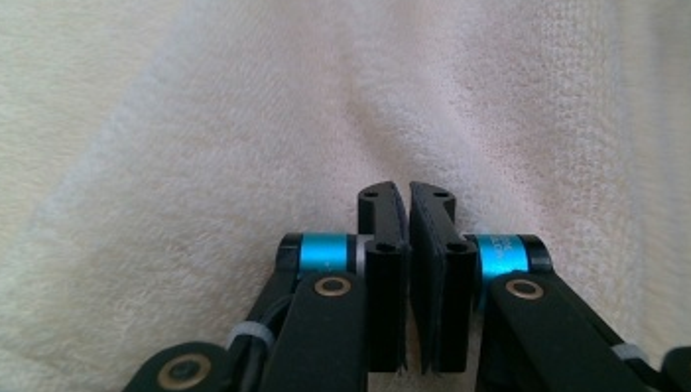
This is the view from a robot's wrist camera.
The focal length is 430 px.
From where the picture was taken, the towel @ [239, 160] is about 11.7 centimeters away.
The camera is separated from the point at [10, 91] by 14.0 centimeters.
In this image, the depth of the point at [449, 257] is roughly 7.8 centimeters.
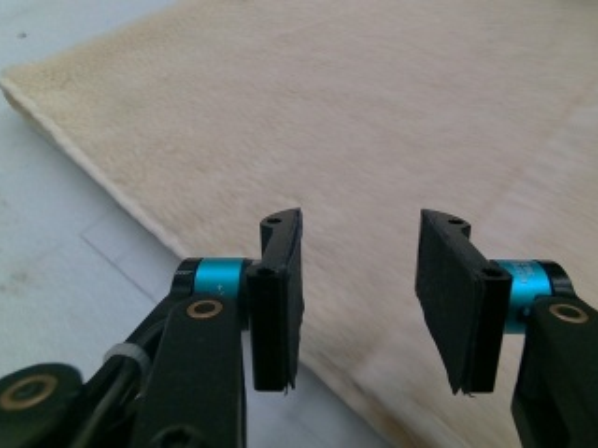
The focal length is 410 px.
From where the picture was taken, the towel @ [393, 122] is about 21.6 centimeters away.
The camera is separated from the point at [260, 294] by 7.5 centimeters.
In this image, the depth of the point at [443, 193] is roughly 18.6 centimeters.
